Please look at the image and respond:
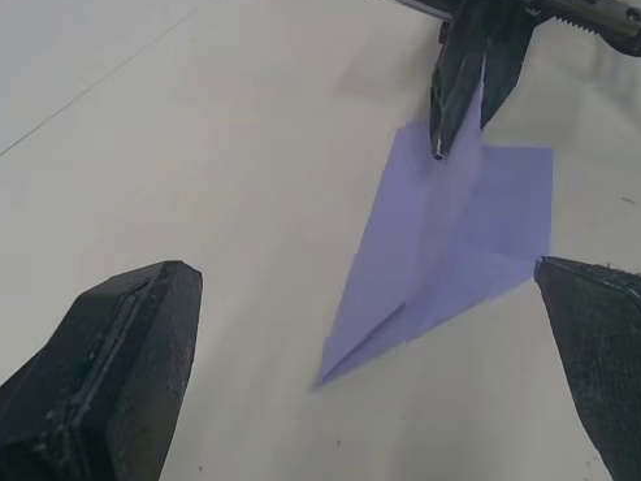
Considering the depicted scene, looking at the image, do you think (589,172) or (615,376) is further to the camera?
(589,172)

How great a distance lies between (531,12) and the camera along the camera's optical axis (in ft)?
0.69

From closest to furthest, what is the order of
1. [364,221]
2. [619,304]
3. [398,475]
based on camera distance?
[619,304] < [398,475] < [364,221]

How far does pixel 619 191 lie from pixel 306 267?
150mm

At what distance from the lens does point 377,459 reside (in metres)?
0.17

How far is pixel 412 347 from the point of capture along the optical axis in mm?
187

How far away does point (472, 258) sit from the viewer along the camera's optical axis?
0.21 m

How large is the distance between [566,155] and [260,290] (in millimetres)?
163

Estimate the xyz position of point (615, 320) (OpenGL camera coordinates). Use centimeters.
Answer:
(4.4, -1.2, -7.5)

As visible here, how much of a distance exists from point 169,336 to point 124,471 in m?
0.02

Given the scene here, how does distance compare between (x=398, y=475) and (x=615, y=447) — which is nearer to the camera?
(x=615, y=447)

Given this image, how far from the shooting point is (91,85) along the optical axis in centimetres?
29.7

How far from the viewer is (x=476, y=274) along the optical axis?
204 millimetres

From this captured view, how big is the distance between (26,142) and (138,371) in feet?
0.82

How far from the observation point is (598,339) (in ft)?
0.26

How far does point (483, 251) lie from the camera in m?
0.21

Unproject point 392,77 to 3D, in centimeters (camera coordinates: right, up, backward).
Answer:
(4.0, 9.2, -28.6)

